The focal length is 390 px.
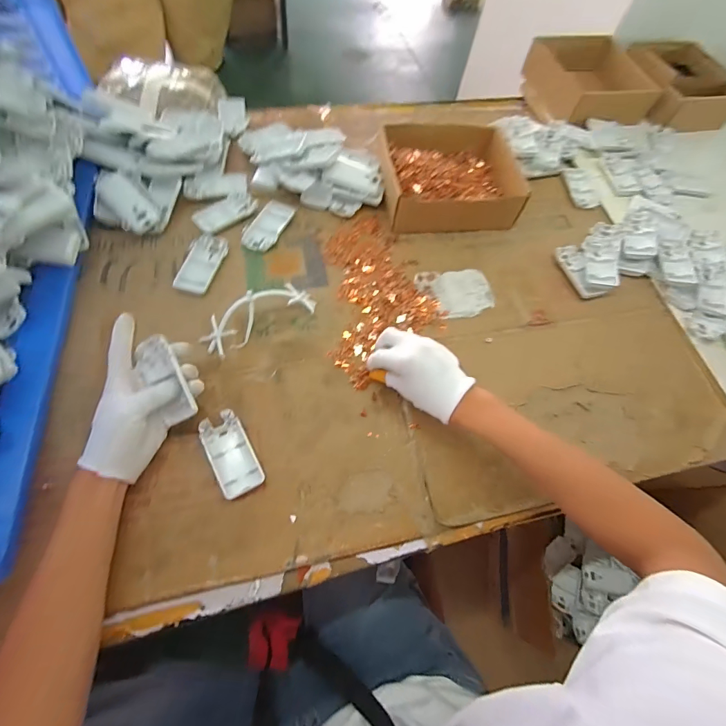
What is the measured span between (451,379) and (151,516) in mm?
350

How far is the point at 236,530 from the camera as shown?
1.348 feet

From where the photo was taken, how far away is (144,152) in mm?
575

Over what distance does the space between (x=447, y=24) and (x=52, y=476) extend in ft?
9.012

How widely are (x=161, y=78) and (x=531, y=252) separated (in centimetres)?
107.8

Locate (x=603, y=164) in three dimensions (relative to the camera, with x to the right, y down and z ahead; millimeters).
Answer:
(440, -364, 712)

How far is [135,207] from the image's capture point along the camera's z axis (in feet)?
1.750

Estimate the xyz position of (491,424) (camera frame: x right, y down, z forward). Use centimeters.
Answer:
(14.3, 6.8, 43.1)

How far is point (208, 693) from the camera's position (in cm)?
49.9

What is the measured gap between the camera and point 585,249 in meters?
0.611

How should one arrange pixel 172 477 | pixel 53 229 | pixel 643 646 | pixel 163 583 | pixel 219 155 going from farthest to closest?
pixel 219 155
pixel 53 229
pixel 172 477
pixel 163 583
pixel 643 646

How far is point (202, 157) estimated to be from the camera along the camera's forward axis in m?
0.620

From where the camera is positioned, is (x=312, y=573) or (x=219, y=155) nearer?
(x=312, y=573)

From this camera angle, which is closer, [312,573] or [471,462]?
[312,573]

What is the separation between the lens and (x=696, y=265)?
1.951ft

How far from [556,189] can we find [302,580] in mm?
722

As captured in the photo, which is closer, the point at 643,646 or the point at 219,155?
the point at 643,646

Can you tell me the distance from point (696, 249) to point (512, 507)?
0.543 metres

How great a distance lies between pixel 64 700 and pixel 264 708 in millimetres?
226

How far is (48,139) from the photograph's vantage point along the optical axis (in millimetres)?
480

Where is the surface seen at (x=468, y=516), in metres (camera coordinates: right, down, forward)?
(0.121, 0.176, 0.446)

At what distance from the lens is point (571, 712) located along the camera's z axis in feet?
0.834

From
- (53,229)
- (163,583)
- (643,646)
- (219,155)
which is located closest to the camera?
(643,646)
